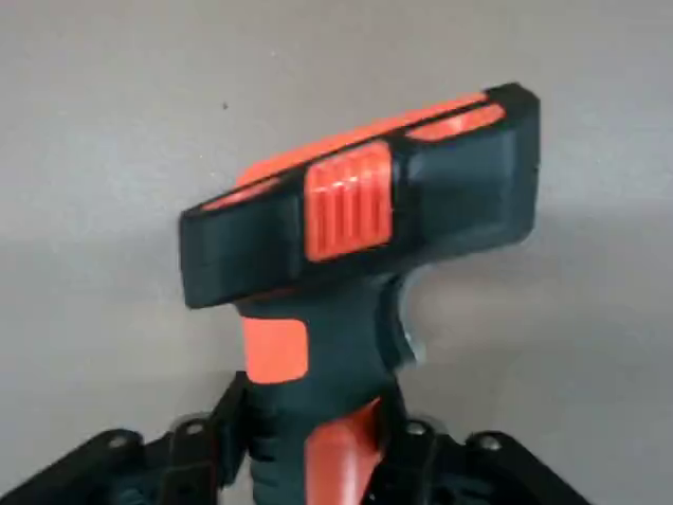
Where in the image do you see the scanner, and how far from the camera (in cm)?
(349, 201), 9.5 cm
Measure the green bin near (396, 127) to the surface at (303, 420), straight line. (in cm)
can't see any green bin
